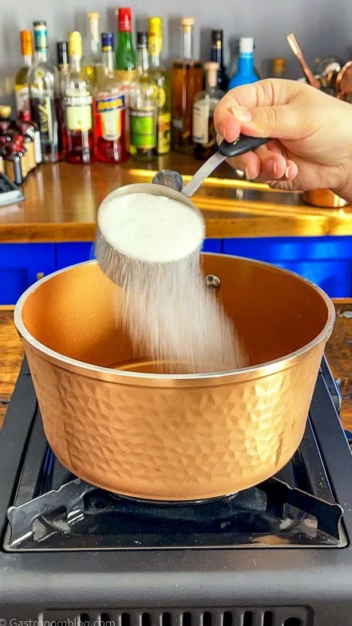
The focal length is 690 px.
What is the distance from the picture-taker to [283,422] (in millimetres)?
527

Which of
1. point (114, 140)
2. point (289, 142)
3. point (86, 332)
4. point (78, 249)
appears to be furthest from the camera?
point (114, 140)

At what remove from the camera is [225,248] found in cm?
152

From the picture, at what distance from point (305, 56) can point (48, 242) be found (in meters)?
1.02

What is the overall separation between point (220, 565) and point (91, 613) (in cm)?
10

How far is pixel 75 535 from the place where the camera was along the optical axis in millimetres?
538

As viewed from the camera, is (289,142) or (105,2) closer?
(289,142)

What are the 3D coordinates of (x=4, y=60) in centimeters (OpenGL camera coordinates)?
(-49, 72, -194)

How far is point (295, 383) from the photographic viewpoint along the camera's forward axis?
0.51 m

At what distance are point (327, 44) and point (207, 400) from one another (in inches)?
69.3

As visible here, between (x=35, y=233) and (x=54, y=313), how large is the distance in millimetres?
805

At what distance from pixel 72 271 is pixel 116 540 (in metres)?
0.27

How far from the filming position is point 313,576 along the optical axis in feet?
1.62

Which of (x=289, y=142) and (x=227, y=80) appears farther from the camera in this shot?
(x=227, y=80)

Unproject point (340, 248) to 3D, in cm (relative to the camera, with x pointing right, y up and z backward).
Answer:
(37, 15, -155)

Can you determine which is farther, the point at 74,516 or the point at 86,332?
the point at 86,332

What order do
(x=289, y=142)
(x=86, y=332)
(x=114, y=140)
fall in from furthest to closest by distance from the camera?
(x=114, y=140), (x=289, y=142), (x=86, y=332)

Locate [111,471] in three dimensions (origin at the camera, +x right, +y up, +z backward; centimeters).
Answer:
(-5, -12, -52)

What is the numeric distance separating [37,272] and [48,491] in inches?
38.3

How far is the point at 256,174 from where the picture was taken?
0.93 metres

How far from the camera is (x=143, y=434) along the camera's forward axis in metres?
0.49

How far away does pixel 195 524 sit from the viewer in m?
0.55

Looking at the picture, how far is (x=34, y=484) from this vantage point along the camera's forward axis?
0.59 metres
